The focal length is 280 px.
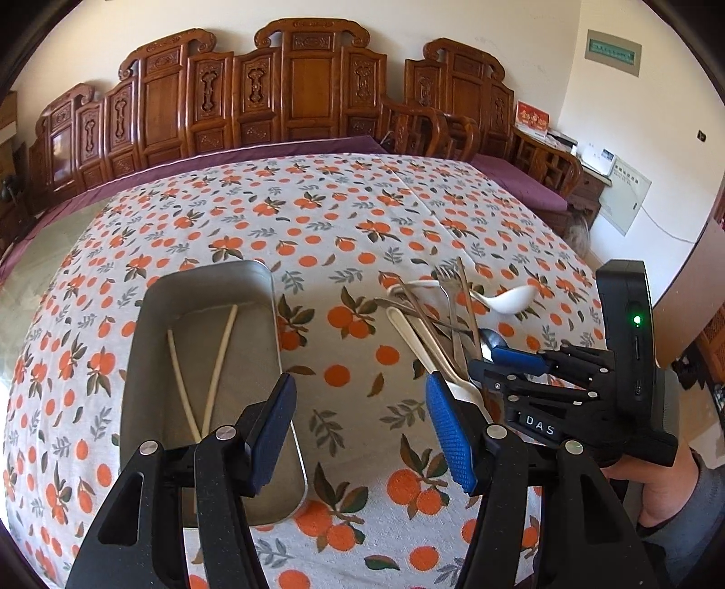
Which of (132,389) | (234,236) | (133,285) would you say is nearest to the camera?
(132,389)

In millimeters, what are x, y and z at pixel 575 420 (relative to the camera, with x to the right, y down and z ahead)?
(112, 59, 106)

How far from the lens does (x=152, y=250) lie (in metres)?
0.316

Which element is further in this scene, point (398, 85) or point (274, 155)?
point (398, 85)

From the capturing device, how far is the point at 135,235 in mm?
341

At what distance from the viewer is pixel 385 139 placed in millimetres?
1043

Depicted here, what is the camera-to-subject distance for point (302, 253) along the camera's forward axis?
13.08 inches

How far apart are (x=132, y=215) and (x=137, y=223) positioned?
54 millimetres

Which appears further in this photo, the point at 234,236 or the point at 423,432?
the point at 234,236

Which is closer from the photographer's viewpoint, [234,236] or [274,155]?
[234,236]

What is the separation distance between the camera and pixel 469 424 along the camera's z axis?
82 millimetres

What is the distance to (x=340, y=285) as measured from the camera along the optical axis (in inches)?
11.85

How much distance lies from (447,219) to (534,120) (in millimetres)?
1577

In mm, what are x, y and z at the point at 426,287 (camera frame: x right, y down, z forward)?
(73, -23, 311)

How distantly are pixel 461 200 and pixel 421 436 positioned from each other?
18.20 inches

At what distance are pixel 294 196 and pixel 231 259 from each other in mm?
185

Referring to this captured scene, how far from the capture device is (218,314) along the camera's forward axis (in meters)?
0.252

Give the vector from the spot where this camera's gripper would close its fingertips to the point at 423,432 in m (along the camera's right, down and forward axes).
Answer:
(0.048, 0.063, 0.070)

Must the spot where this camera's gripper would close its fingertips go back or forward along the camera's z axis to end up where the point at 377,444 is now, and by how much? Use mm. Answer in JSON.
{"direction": "forward", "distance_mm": 61}

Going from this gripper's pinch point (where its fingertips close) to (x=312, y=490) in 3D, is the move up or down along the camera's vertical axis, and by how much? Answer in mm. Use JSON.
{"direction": "down", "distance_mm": 92}

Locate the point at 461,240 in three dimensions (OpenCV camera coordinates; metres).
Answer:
(0.148, -0.101, 0.392)

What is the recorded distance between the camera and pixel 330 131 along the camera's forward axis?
1.088m

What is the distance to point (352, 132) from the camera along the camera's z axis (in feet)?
3.668

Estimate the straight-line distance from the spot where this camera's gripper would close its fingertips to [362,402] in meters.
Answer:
0.093

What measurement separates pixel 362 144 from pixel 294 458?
1179 mm

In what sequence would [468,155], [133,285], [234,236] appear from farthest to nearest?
[468,155] > [234,236] > [133,285]

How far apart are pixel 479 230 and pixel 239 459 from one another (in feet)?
1.514
